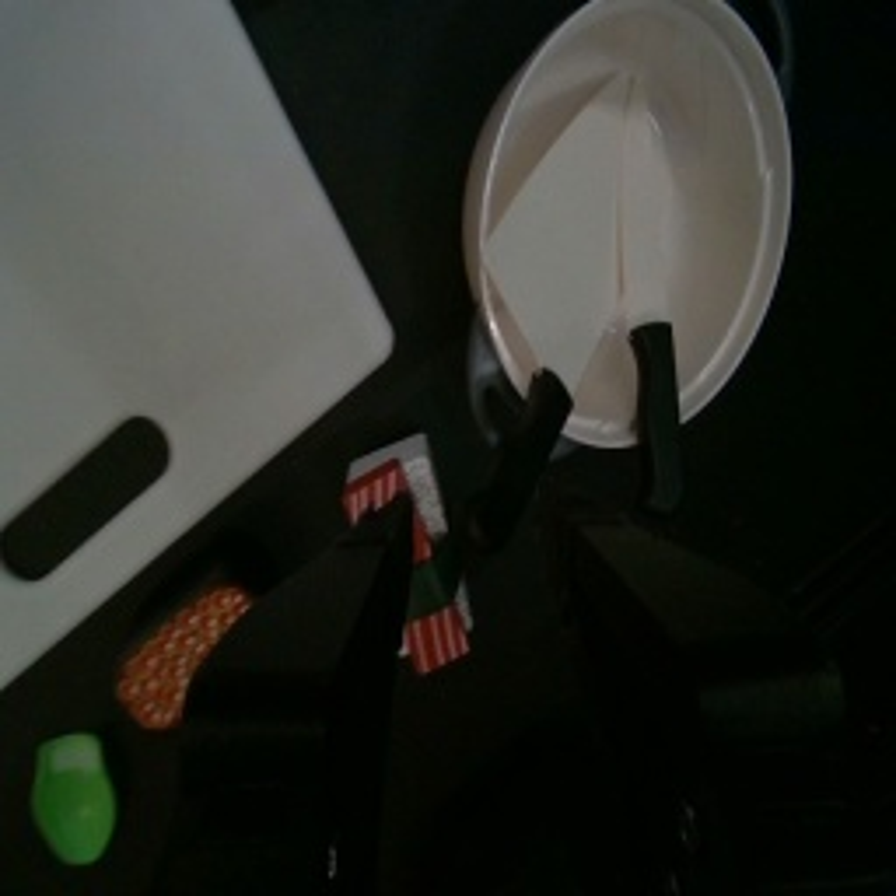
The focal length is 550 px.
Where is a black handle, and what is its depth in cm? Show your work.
Position in the image: (656, 348)
Edges: (640, 419), (678, 416)
Size in the image = √((678 - 640)² + (419 - 416)²) = 38 px
Actual size ≈ 1.7 cm
Distance from the camera = focal length · actual size / size in the image = 550 · 1.7 / 38 = 24.6 cm
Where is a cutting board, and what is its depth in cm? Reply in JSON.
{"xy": [173, 257], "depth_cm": 20.7}
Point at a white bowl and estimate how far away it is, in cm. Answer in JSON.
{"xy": [715, 106], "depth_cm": 22.0}
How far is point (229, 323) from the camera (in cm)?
21.8
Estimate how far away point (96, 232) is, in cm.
19.9
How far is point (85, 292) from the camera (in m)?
0.20
